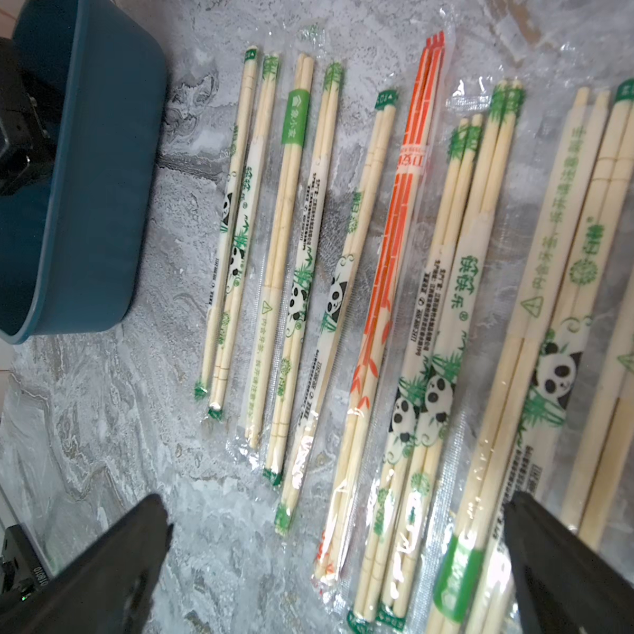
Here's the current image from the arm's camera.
**Question:** If the camera panned right, would the shallow dark teal plastic tray seen at <61, 232>'s distance from the centre of the view grow?
**Answer:** yes

**Question:** Would pushing the panda seen at <555, 375> toward the gripper mean moving it rightward in the camera's view?
**Answer:** no

